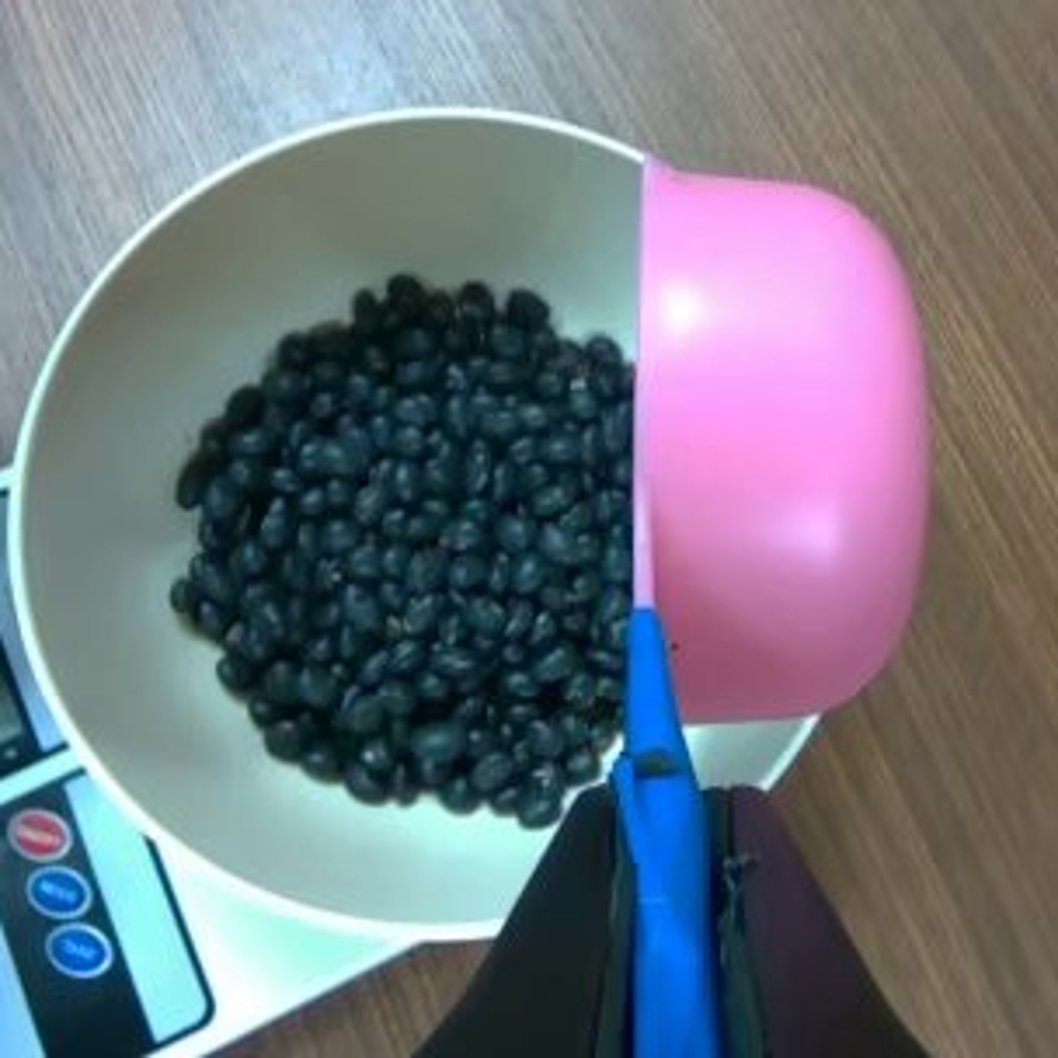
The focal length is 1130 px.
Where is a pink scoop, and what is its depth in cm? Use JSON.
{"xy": [777, 377], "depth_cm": 12.8}
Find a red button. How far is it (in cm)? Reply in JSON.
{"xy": [36, 830], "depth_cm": 26.8}
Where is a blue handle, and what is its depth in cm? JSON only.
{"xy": [656, 777], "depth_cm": 8.3}
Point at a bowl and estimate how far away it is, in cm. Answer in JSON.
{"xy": [454, 193], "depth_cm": 26.5}
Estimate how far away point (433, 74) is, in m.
0.360
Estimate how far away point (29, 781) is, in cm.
27.1
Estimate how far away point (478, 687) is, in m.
0.259
